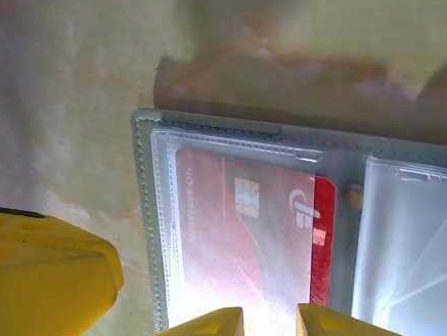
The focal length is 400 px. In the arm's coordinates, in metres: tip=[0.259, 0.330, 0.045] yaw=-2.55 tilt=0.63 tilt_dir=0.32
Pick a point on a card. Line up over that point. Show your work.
Card: pixel (240, 230)
Going straight down, the gripper lands at: (320, 276)
Gap right in the picture ≈ -0.027 m
Gap up in the picture ≈ 0.008 m
Picture right, in the arm's axes = (cos(yaw), sin(yaw)) = (cos(-2.55), sin(-2.55)) = (-0.830, -0.558)
Picture up, in the arm's axes = (-sin(yaw), cos(yaw)) = (0.558, -0.830)
Move = gap right × picture right + gap up × picture up = -0.027 × (-0.830, -0.558) + 0.008 × (0.558, -0.830) = (0.027, 0.008) m
New position = tip + move = (0.259, 0.330) + (0.027, 0.008) = (0.286, 0.338) m
Distance to move = √(0.027² + 0.008²) = 0.028 m
Lined up before moving (within 0.02 m)? 0.028 ≥ 0.02, so no
